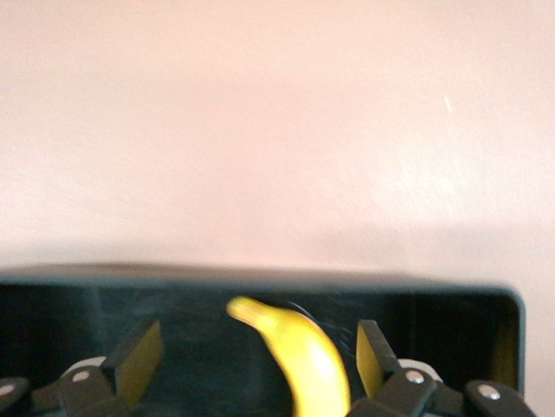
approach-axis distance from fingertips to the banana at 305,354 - 3 inches
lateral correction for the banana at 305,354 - 1 inch to the right
